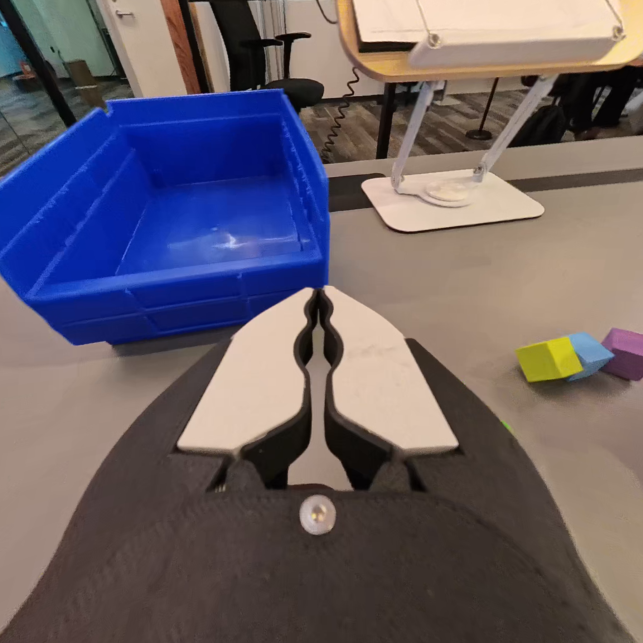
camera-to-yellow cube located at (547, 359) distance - 21 cm
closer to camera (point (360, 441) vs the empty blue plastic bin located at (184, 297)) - Point (360, 441)
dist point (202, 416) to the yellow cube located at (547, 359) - 24 cm
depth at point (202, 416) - 7 cm
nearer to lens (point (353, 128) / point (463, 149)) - Point (463, 149)
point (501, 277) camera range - 31 cm
